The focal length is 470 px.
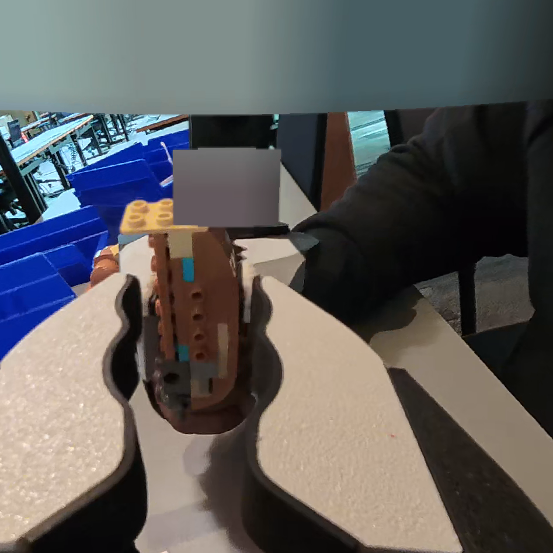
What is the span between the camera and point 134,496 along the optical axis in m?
0.069

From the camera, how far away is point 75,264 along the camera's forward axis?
0.623 m

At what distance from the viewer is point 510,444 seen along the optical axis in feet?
0.864

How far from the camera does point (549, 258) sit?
0.969 feet

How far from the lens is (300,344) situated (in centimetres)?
10.0

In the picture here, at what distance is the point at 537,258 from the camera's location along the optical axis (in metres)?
0.310

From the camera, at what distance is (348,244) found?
380 mm

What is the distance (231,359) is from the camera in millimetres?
143

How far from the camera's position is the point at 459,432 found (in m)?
0.083
